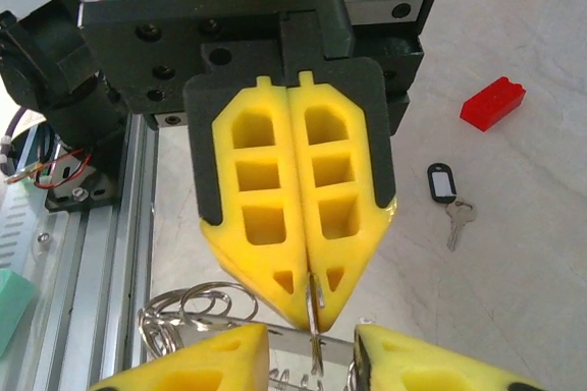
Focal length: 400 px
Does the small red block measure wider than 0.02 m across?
yes

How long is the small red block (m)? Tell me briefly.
About 0.069 m.

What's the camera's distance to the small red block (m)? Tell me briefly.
Close to 0.403 m.

